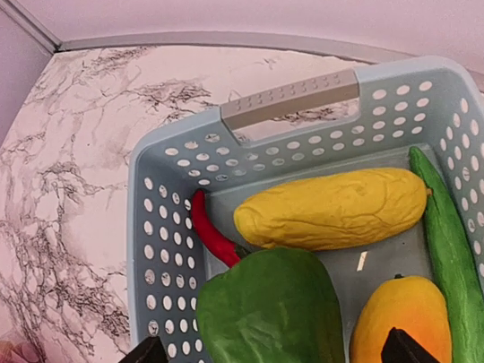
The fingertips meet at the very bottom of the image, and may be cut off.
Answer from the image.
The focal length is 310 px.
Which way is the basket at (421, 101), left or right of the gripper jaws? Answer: Right.
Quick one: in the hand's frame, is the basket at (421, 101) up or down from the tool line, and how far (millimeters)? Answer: Up by 65 millimeters.
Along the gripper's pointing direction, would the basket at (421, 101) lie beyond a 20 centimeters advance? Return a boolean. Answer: false
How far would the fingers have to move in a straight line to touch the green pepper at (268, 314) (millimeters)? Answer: Approximately 35 millimeters.
